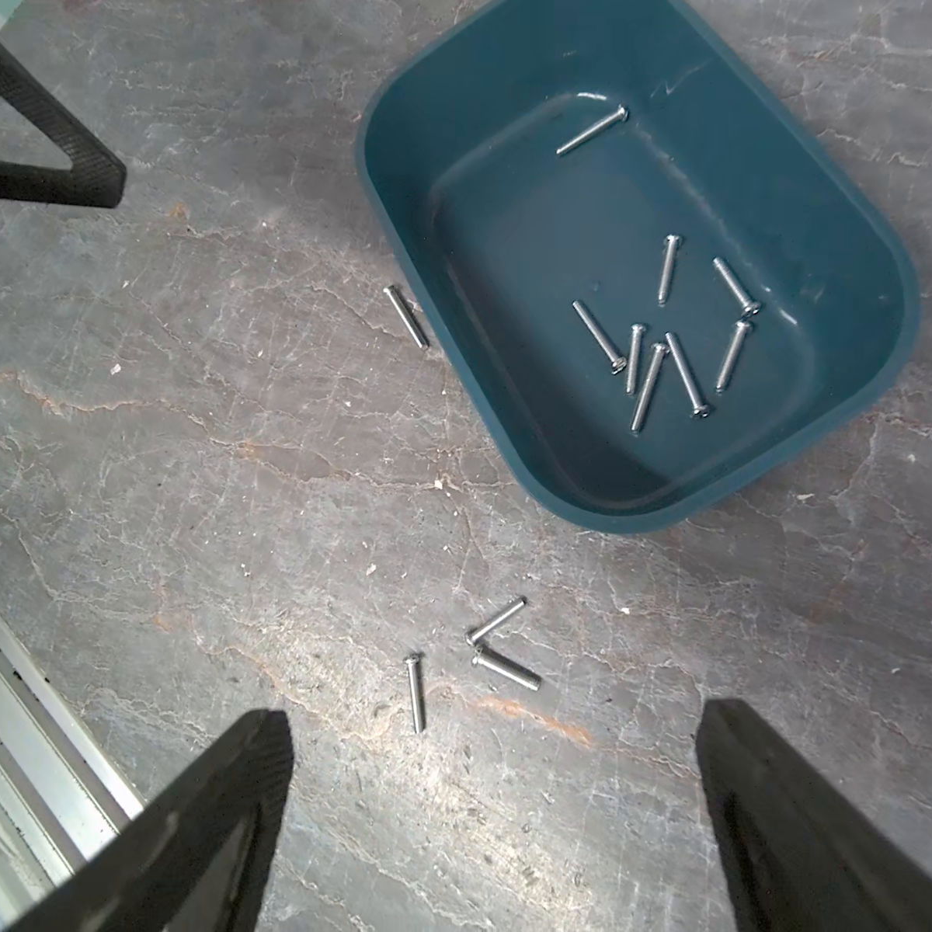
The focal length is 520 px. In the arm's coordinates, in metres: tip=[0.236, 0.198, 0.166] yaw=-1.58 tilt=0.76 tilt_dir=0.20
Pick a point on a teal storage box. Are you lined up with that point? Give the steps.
Teal storage box: pixel (396, 219)
Spot straight below the gripper: (565, 665)
Offset right in the image ≈ -0.074 m
Offset up in the image ≈ 0.199 m
Image right, in the arm's axes = (cos(yaw), sin(yaw)) = (cos(-1.58), sin(-1.58)) = (-0.009, -1.000)
Image up, in the arm's axes = (-sin(yaw), cos(yaw)) = (1.000, -0.009)
Move = offset right * image right + offset up * image up = -0.074 * (-0.009, -1.000) + 0.199 * (1.000, -0.009) = (0.200, 0.072) m
New position = tip + move = (0.236, 0.198) + (0.200, 0.072) = (0.436, 0.270) m
Length of the move = sqrt(0.200^2 + 0.072^2) = 0.213 m
Lined up (within 0.02 m)? 0.213 >= 0.02, so no
